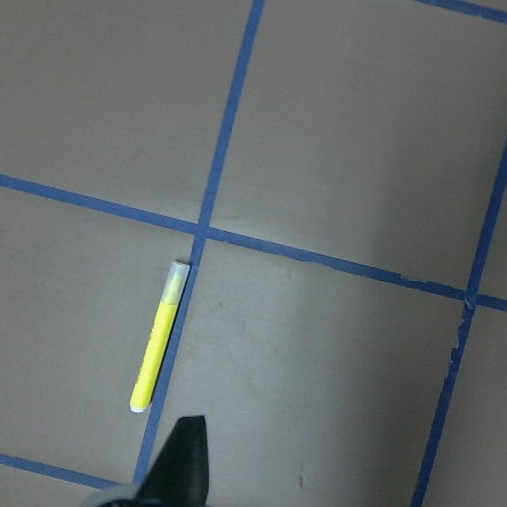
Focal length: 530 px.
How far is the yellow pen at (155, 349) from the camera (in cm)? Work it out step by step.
True span: about 13.1 cm
Edge pixels: (137, 411), (181, 262)
Span in pixels = sqrt((181 - 137)^2 + (411 - 262)^2) = 155 px
Depth = focal length * true span / span in pixels = 530 * 13.1 / 155 = 44.8 cm
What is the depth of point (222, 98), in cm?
44.3
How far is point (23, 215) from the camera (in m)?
0.443
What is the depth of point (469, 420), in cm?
46.7
